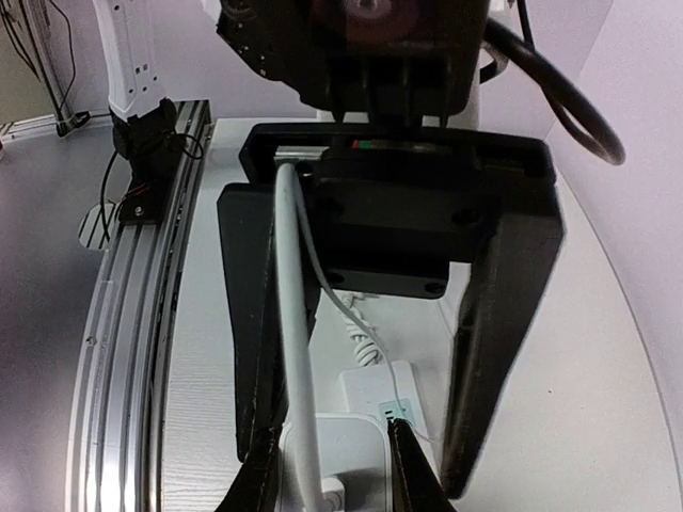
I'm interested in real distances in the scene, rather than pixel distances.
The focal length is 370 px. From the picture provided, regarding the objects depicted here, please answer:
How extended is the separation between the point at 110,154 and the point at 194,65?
0.720 ft

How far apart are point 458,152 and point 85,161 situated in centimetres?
67.3

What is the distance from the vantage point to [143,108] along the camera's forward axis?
39.3 cm

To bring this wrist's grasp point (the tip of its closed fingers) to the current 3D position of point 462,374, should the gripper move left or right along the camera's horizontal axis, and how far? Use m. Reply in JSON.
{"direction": "right", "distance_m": 0.042}

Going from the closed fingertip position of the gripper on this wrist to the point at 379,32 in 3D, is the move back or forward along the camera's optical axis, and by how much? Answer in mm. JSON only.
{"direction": "back", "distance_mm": 40}

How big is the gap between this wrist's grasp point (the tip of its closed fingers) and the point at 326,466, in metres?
0.015

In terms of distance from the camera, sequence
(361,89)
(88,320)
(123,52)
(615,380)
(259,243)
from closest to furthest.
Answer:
(361,89), (259,243), (123,52), (88,320), (615,380)

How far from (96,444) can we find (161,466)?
7.8cm

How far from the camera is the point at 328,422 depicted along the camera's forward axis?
8.5 cm

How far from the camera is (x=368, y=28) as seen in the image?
0.053m

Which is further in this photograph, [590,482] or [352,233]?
[590,482]

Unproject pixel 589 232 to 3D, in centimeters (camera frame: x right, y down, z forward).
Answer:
(48.0, -4.6, 57.5)

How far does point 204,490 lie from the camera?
308mm

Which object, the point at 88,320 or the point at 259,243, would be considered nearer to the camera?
the point at 259,243

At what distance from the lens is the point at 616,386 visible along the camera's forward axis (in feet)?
1.328

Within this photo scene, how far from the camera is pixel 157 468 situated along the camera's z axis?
12.29 inches

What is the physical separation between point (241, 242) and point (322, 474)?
6.5cm

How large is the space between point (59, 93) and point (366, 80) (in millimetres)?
766

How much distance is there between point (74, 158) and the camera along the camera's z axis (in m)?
0.549

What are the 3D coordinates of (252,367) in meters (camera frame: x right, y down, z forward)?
(-0.022, 0.030, 0.095)

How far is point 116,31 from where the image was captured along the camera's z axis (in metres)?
0.290

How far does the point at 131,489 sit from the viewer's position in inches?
11.26

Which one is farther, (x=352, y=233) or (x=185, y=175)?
(x=185, y=175)

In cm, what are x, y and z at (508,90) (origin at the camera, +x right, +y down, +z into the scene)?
(36.2, -34.5, 64.9)

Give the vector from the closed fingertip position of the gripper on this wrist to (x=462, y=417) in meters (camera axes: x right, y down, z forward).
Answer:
(0.033, -0.012, -0.011)

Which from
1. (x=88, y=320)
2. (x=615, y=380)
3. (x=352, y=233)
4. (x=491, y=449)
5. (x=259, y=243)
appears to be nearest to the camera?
(x=259, y=243)

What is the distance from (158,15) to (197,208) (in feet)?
1.146
